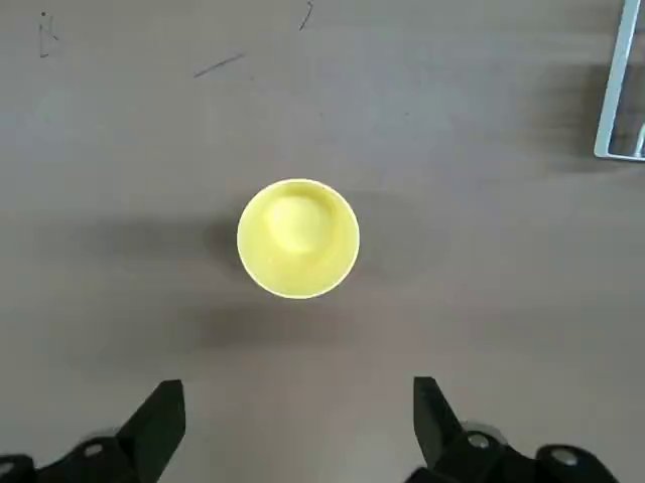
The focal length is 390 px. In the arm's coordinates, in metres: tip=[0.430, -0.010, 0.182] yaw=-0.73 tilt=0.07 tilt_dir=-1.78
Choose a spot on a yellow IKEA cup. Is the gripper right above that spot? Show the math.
Yellow IKEA cup: pixel (299, 240)
Going straight down, the gripper lands at: (305, 302)
Gap right in the image: about -0.006 m
Gap up in the image: about 0.027 m
Image right, in the arm's axes = (cos(yaw), sin(yaw)) = (cos(-0.73), sin(-0.73)) = (0.745, -0.667)
Image up, in the arm's axes = (-sin(yaw), cos(yaw)) = (0.667, 0.745)
Move = gap right * image right + gap up * image up = -0.006 * (0.745, -0.667) + 0.027 * (0.667, 0.745) = (0.014, 0.024) m
Target = tip + move = (0.430, -0.010) + (0.014, 0.024) = (0.444, 0.014) m
Length of the move = sqrt(0.014^2 + 0.024^2) = 0.028 m
Lined up (within 0.02 m)? 0.028 >= 0.02, so no
